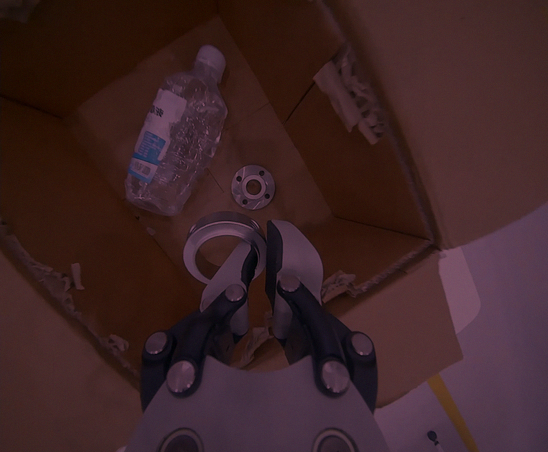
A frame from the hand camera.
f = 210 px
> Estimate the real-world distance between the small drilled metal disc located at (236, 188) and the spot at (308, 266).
7.9 inches
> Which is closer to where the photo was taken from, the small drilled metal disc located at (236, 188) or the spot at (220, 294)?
the spot at (220, 294)
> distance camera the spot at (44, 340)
4.7 inches
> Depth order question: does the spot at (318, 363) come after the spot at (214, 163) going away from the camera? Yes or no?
no
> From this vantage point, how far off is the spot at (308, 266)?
3.6 inches
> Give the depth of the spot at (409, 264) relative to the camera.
6.2 inches
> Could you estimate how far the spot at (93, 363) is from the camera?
5.0 inches
